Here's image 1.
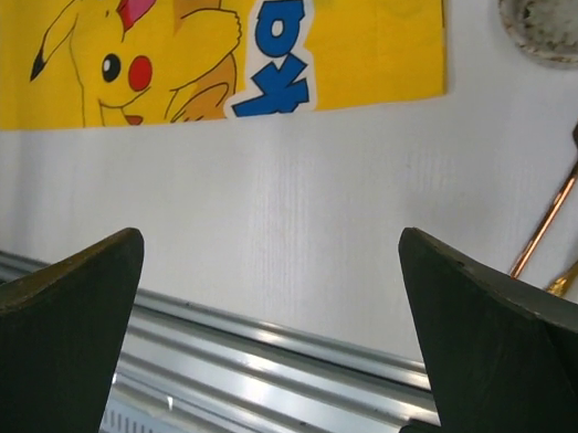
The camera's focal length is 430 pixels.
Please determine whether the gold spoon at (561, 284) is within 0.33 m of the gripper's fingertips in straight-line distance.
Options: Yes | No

Yes

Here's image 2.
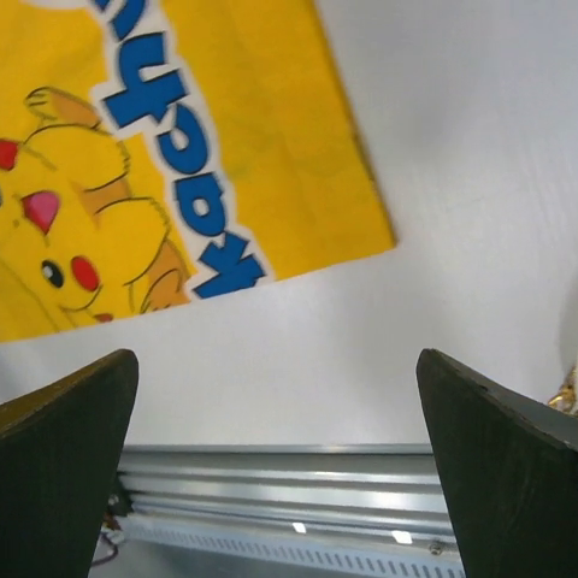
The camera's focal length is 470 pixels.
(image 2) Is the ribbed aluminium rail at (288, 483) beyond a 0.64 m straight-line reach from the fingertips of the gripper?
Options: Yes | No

No

